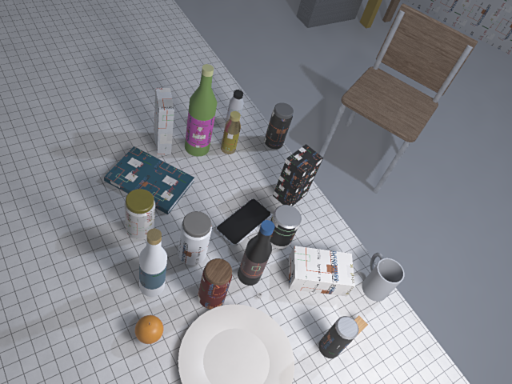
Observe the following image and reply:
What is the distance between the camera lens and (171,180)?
1320mm

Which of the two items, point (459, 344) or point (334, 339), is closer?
point (334, 339)

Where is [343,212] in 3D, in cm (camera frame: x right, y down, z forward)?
(48.3, 11.2, 259.0)

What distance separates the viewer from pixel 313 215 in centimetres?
136.4

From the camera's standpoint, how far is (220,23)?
11.343 ft

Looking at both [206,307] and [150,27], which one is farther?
[150,27]

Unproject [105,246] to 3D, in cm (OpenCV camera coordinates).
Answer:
(-37.8, 13.5, 117.9)

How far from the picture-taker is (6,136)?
4.349ft

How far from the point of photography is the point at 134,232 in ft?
3.85

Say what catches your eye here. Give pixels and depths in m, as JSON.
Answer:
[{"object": "bottle", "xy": [153, 265], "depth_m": 1.008}, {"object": "box", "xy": [321, 271], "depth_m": 1.182}]

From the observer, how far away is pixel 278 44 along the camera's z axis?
3.44 metres

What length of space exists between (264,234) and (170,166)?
45.0cm

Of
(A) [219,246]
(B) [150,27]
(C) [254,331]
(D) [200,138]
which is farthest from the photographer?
(B) [150,27]

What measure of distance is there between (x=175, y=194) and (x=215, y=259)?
0.31 metres

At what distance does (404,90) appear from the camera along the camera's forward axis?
2.60m

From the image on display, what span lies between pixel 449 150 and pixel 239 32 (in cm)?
168.6

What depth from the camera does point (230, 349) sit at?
107.7 cm

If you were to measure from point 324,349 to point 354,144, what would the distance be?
2016 millimetres
